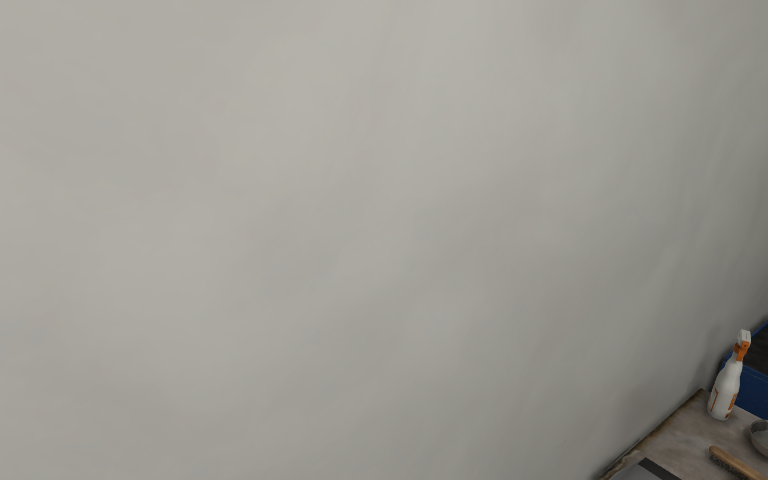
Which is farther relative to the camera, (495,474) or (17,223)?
(495,474)

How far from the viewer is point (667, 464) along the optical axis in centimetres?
153.5

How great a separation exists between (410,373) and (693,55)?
2.401 feet

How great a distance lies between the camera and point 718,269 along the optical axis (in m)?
1.545

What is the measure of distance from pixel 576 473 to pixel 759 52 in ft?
3.238

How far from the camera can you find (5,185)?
1.316 ft

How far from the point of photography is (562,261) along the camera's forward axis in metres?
0.964

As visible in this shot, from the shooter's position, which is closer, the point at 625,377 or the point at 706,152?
the point at 706,152

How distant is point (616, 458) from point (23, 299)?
4.901ft

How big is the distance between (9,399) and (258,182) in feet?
0.844

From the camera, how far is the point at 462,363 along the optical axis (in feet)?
2.855

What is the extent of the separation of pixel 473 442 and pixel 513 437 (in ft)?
0.432

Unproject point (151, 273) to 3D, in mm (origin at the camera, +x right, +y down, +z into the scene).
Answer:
(-193, 28, 494)

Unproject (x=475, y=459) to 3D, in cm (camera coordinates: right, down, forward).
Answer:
(15.5, 37.2, 100.7)

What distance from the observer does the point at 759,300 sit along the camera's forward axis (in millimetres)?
1971

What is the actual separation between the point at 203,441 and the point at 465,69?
47.9 centimetres

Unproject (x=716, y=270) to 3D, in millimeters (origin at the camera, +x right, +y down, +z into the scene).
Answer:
(859, 79, 1536)

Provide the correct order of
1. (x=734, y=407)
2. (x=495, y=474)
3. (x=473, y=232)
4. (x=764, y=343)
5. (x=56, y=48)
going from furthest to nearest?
(x=764, y=343), (x=734, y=407), (x=495, y=474), (x=473, y=232), (x=56, y=48)

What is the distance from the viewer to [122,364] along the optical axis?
506mm

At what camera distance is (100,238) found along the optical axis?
0.456 meters

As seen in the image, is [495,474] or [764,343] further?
[764,343]

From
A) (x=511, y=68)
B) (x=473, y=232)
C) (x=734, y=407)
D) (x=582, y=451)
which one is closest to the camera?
(x=511, y=68)

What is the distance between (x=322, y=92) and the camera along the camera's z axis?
0.543 meters
